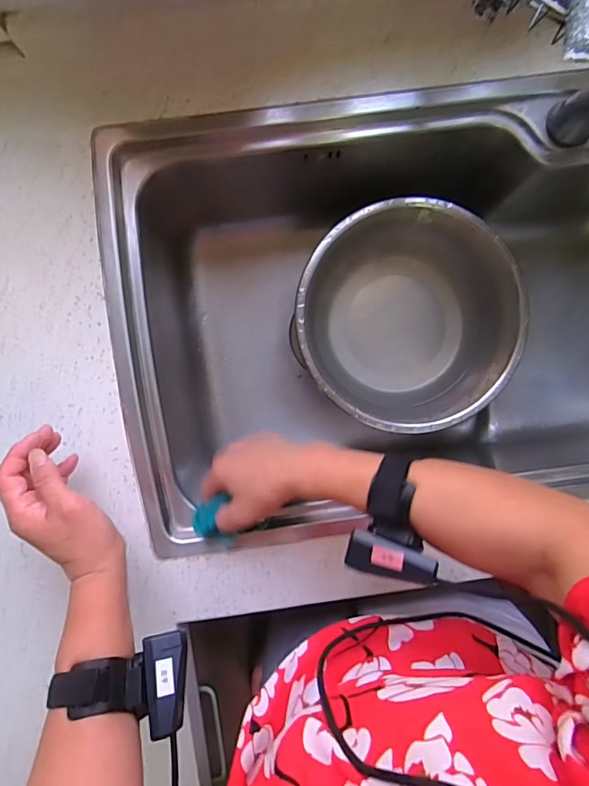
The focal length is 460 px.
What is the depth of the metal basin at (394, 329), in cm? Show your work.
Edges: (292, 314), (527, 314)
Real size ≈ 32.6 cm
Apparent size = 527 - 292 = 235 px
Depth = focal length × real size / apparent size = 460 × 32.6 / 235 = 63.8 cm
